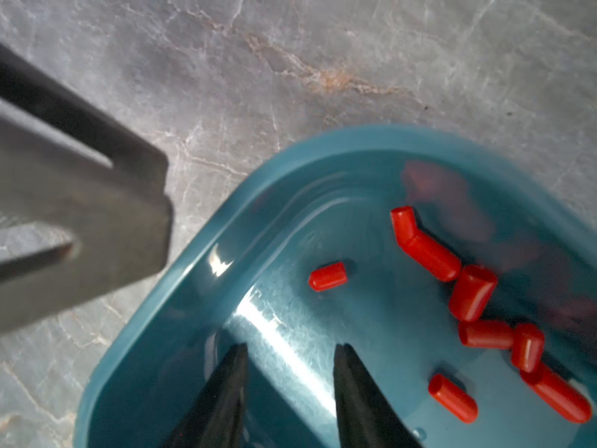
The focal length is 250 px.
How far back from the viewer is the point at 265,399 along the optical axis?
0.443ft

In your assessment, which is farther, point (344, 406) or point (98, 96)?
point (98, 96)

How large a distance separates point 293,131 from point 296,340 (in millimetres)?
99

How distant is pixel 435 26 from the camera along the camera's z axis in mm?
114

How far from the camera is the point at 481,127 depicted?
114 mm

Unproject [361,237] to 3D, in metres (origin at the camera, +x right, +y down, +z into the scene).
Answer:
(0.030, 0.006, 0.122)

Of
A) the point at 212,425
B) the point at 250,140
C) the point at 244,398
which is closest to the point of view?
the point at 212,425

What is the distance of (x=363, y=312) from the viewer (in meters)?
0.124

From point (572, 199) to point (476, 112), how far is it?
53 millimetres

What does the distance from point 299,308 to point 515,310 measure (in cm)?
9.5

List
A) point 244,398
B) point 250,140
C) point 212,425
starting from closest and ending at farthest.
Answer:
point 212,425 → point 244,398 → point 250,140

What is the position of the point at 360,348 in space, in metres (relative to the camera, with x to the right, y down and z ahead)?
(0.030, 0.057, 0.126)

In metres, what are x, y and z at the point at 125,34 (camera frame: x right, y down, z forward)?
(-0.100, -0.101, 0.138)

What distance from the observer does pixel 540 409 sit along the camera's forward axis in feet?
0.380

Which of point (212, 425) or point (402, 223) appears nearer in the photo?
point (212, 425)

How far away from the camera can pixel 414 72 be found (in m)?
0.117

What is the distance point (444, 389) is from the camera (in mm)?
117

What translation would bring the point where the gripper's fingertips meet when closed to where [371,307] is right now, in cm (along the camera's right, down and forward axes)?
(3.9, -1.2, 2.7)

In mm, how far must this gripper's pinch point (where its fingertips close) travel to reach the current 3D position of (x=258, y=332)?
41

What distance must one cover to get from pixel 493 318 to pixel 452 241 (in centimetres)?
3.6

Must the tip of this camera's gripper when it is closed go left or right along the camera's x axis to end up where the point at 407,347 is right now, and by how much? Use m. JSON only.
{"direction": "right", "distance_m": 0.055}

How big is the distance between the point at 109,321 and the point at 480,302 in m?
0.201

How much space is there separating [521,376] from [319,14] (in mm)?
179

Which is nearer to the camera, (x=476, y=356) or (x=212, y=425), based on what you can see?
(x=212, y=425)

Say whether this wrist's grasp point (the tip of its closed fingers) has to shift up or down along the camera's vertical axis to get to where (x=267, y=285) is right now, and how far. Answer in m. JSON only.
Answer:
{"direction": "up", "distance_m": 0.019}

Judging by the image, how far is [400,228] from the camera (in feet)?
0.380

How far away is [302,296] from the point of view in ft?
0.419
